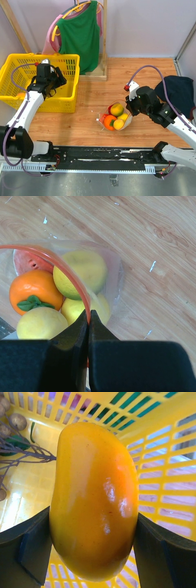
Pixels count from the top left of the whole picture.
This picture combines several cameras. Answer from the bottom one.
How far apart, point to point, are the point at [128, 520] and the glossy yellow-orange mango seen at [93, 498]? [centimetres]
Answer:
Roughly 2.8 centimetres
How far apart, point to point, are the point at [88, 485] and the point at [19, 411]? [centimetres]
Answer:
Roughly 25.2 centimetres
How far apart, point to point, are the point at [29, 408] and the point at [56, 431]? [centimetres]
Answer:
Roughly 6.0 centimetres
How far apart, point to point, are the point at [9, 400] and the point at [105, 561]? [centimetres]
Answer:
Roughly 27.7 centimetres
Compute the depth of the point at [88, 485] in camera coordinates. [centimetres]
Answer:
Roughly 9.5 centimetres
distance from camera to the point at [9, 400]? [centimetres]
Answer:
Roughly 24.5 centimetres
